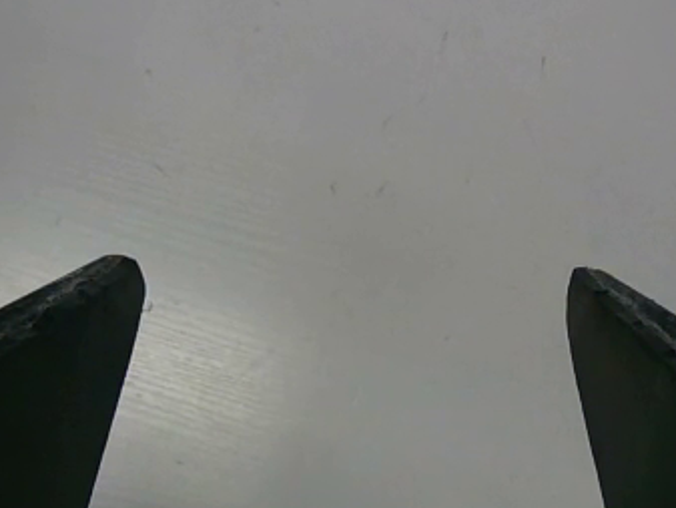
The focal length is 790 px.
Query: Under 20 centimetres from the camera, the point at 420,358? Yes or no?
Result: no
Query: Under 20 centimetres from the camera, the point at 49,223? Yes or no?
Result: no
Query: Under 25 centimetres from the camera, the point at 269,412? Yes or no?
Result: no
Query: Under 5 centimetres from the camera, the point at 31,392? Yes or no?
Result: no
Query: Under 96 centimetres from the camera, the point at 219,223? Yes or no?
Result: yes
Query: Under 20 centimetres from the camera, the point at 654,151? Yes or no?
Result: no
